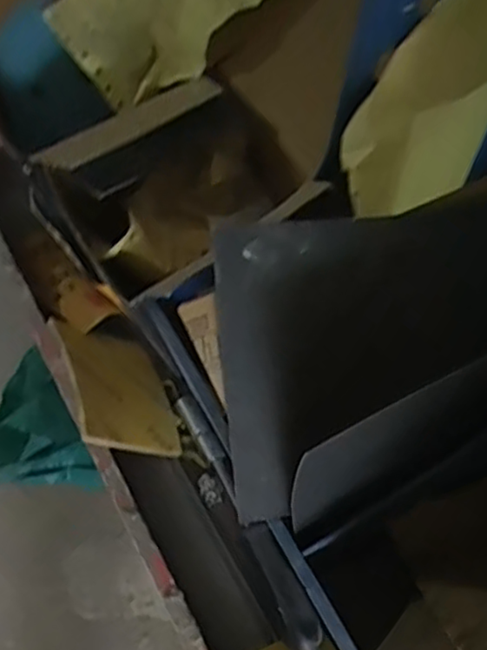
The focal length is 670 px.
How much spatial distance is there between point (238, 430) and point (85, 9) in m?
0.348

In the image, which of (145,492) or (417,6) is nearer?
(417,6)

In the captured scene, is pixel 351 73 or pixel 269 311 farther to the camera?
pixel 351 73

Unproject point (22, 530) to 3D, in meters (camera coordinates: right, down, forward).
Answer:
(-0.410, 0.383, 1.254)

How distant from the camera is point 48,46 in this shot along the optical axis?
56.3cm

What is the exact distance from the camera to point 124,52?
1.672ft

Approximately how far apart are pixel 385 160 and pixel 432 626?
0.741 ft

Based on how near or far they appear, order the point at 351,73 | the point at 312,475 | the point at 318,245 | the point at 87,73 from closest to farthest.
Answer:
the point at 318,245, the point at 312,475, the point at 351,73, the point at 87,73

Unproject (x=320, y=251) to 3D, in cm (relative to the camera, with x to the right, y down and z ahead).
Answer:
(3.2, -2.9, 27.6)

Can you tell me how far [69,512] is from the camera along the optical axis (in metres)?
1.241

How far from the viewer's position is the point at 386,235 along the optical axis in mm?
277

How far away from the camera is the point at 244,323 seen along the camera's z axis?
11.21 inches

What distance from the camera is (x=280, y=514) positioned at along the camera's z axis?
1.022 feet

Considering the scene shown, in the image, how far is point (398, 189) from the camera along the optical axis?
347 mm

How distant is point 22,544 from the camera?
50.33 inches

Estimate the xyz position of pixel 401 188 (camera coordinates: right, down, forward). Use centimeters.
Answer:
(8.1, -6.9, 34.6)

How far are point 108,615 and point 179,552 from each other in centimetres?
70.6

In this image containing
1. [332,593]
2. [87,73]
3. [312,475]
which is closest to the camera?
[312,475]

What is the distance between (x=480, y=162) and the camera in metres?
0.277

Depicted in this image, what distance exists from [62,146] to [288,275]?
0.721 feet

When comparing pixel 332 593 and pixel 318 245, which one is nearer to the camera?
pixel 318 245

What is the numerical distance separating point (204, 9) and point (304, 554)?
13.74 inches

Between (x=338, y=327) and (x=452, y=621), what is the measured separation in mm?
138
